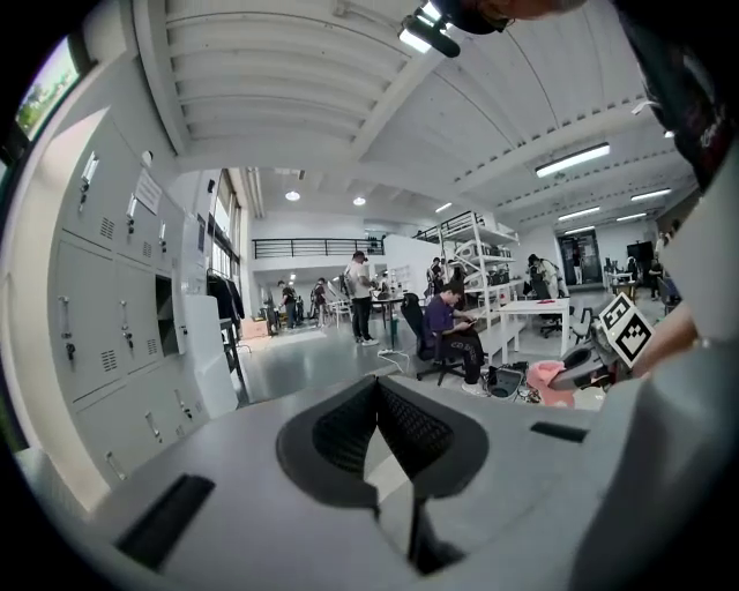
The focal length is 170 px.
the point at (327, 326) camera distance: 500.0cm
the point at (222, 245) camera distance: 312.0cm
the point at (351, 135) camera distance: 152.0cm
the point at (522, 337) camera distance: 248.2cm
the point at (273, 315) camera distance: 495.0cm
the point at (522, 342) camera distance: 231.4cm
